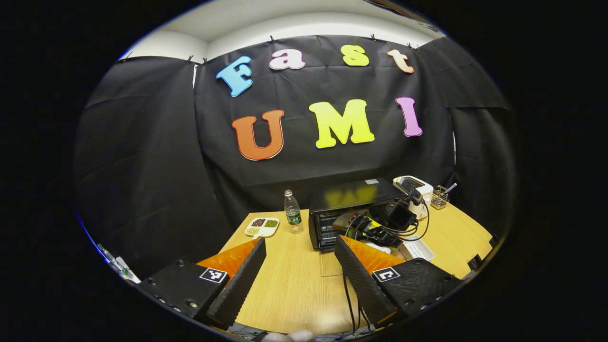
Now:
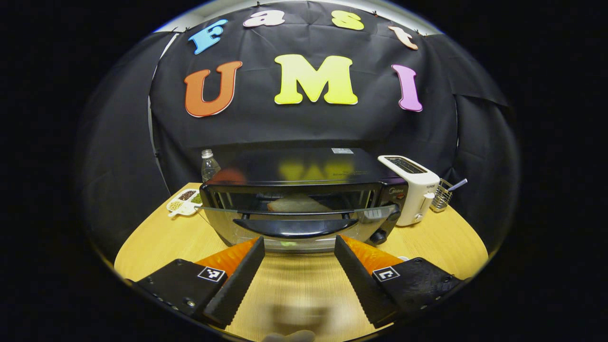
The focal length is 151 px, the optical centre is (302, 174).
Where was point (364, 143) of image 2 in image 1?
[383, 170]
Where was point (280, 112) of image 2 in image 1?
[320, 154]
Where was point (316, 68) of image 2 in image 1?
[341, 114]
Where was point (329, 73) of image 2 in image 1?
[351, 117]
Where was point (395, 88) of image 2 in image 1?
[400, 120]
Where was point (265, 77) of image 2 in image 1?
[305, 125]
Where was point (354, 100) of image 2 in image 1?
[372, 138]
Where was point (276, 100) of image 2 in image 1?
[317, 145]
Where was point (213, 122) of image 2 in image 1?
[268, 164]
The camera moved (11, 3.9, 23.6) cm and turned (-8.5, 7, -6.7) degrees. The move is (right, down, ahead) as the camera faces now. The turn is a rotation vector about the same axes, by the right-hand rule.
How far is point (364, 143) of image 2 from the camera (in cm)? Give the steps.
Match in image 1: (383, 170)
Lens distortion: too large to triangulate
Estimated depth ≈ 56.8 cm
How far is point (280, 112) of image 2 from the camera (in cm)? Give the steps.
Match in image 1: (320, 154)
Lens distortion: too large to triangulate
Estimated depth ≈ 52.3 cm
